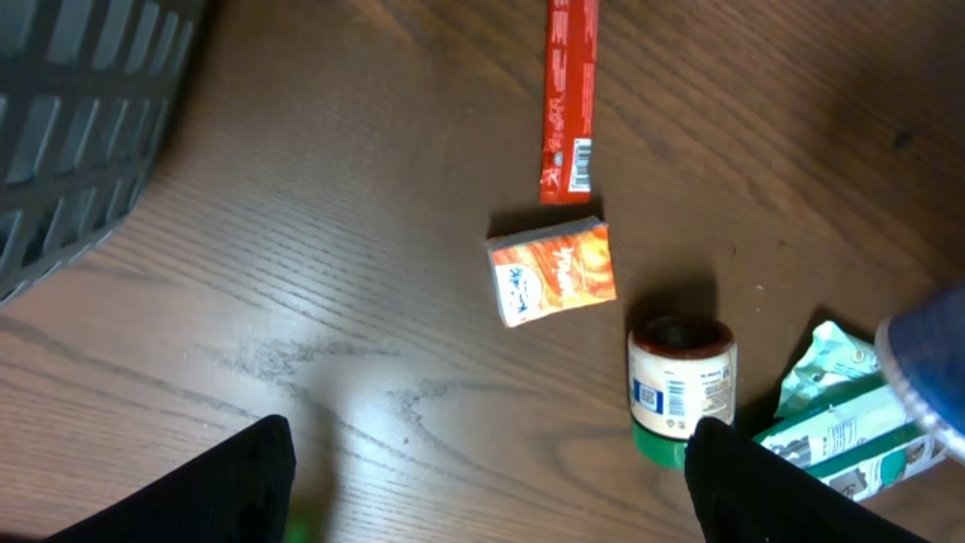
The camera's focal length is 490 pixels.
> Turning the camera which way, left or right, would fail to move the green lid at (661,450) toward the centre of the frame?
Left
> Suppose the image is mirrored so that its left and right trade places. Is the green lid then on the right or left side?
Left
